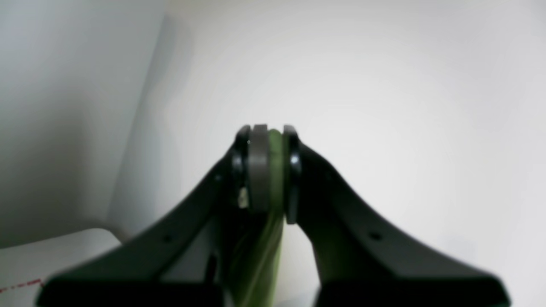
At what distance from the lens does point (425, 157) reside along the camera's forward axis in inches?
18.84

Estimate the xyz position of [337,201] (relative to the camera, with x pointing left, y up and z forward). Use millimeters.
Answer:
(-20, -15, 71)

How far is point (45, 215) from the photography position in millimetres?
808

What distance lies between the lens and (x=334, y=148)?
1.849 feet

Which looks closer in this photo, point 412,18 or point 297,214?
point 297,214

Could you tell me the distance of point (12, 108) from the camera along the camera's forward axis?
2.128ft

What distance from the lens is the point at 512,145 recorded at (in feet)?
1.380

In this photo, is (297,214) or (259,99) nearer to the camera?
(297,214)

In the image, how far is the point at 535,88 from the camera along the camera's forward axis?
408 mm

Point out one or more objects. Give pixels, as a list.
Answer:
- t-shirt (275, 170)

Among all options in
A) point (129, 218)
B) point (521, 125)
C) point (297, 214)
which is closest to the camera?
point (297, 214)

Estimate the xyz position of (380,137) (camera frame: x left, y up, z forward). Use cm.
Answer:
(-23.7, 3.5, 51.9)

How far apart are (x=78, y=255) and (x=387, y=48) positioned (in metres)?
1.031

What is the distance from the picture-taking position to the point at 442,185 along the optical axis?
464 mm

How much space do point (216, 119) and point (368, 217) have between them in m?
0.717

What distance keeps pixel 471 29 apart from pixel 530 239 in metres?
0.402

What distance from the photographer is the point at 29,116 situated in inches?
26.95

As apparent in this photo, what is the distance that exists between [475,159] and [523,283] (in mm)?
231
